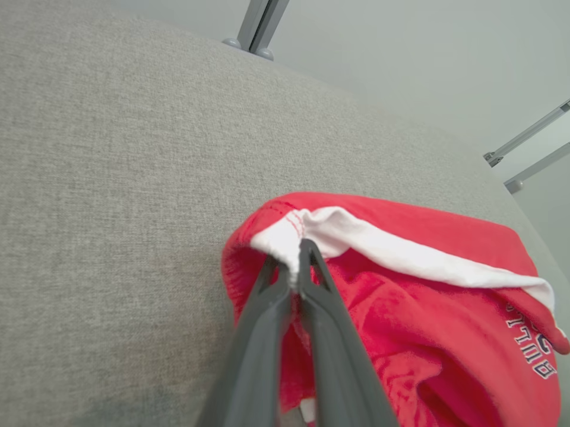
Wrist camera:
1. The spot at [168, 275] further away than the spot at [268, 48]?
No
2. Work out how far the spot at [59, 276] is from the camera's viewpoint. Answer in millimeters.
Roughly 115 mm from the viewpoint.
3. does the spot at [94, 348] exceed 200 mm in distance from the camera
No
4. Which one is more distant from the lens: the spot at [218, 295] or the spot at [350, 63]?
I think the spot at [350, 63].
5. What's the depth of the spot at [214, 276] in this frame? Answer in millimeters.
Roughly 144 mm from the viewpoint.
